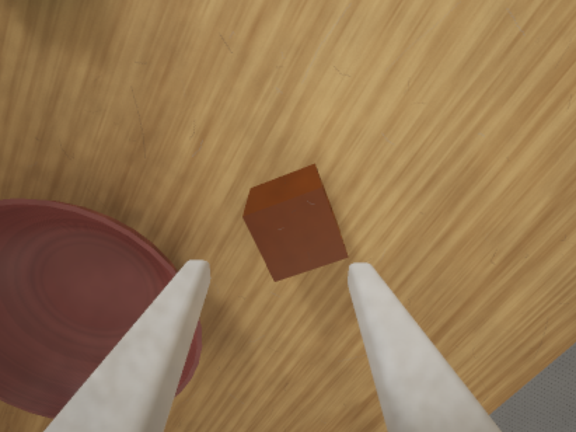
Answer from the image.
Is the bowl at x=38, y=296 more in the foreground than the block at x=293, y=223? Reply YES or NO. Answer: NO
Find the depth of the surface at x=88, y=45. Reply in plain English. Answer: Its depth is about 6.9 inches.
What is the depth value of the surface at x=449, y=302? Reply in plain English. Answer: About 9.7 inches.
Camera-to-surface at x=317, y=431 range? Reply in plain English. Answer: About 11.9 inches.
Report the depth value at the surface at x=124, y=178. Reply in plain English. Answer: Roughly 8.1 inches.
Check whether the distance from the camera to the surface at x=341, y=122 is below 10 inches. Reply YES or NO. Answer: YES
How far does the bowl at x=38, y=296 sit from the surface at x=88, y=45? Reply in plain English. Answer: My estimate is 6.8 inches.
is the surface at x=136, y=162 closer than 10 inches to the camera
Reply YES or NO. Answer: YES
